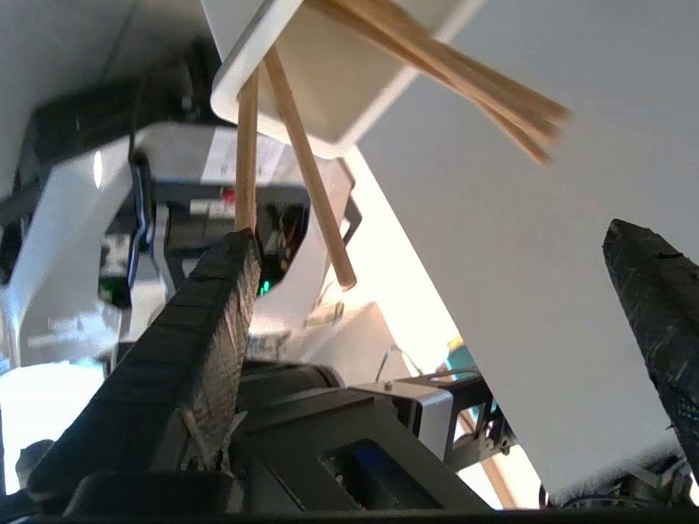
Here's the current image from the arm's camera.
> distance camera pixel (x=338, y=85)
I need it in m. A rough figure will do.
Its depth is about 0.23 m.
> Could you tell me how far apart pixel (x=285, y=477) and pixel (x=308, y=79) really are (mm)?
Best guess: 339 mm.
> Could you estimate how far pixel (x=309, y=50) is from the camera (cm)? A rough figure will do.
It's 23 cm away.
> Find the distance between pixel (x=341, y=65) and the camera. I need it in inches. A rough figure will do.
Roughly 9 in.
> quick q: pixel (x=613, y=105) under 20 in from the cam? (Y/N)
Y.
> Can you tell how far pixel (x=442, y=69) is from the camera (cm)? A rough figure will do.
19 cm from the camera.
